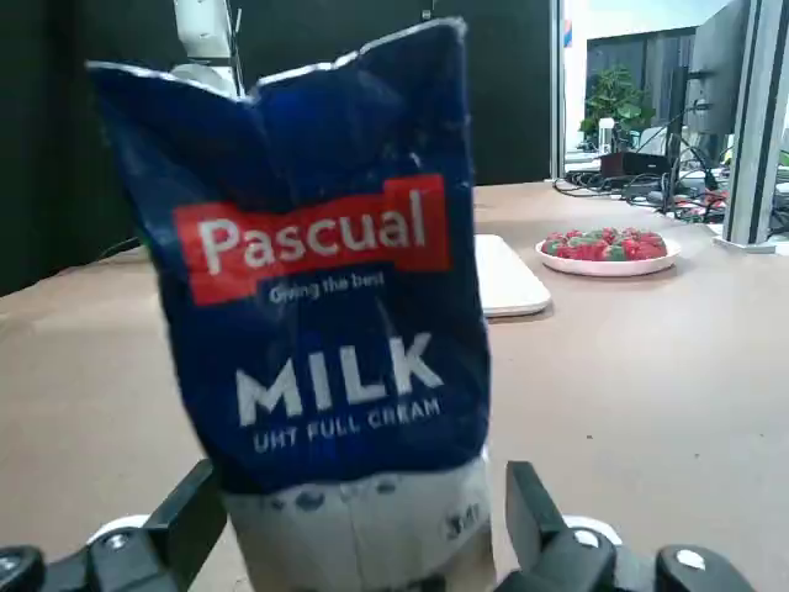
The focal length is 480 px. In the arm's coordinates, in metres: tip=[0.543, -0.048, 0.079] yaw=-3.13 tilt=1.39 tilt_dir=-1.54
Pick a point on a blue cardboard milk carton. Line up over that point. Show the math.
Blue cardboard milk carton: pixel (321, 285)
Going straight down, the gripper lands: below the image
Error right in the image ≈ 0.000 m
Error up in the image ≈ -0.038 m, ignoring height (the point only appears above the landing spot because of the viewpoint)
Image right, in the arm's axes = (cos(yaw), sin(yaw)) = (cos(-3.13), sin(-3.13)) = (-1.000, -0.012)
Image up, in the arm's axes = (-sin(yaw), cos(yaw)) = (0.012, -1.000)
Move = error right × image right + error up × image up = 0.000 × (-1.000, -0.012) + (-0.038) × (0.012, -1.000) = (0.000, 0.038) m
Goal = tip + move = (0.543, -0.048) + (0.000, 0.038) = (0.543, -0.010) m
Length of the move = √(0.000² + 0.038²) = 0.038 m
Lined up before moving (within 0.02 m)? 0.038 ≥ 0.02, so no
